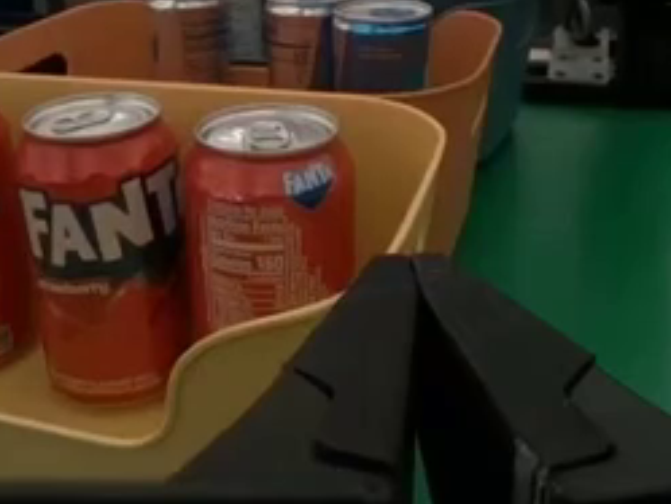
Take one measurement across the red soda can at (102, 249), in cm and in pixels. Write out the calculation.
Real span ≈ 12.6 cm
Edges: (92, 96), (112, 400)
Apparent span = √((112 − 92)² + (400 − 96)²) = 305 px
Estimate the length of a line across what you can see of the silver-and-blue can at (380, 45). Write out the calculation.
Real span ≈ 4.6 cm
Edges: (338, 45), (427, 45)
Apparent span = 427 − 338 = 89 px
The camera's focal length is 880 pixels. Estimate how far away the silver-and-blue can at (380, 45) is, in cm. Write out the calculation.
Depth = focal length × real span / apparent span = 880 × 4.6 / 89 = 45.5 cm
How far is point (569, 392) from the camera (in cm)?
6.9
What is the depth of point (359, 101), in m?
0.375
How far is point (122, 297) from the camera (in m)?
0.345
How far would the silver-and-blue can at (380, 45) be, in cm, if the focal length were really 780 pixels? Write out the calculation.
Depth = focal length × real span / apparent span = 780 × 4.6 / 89 = 40.3 cm
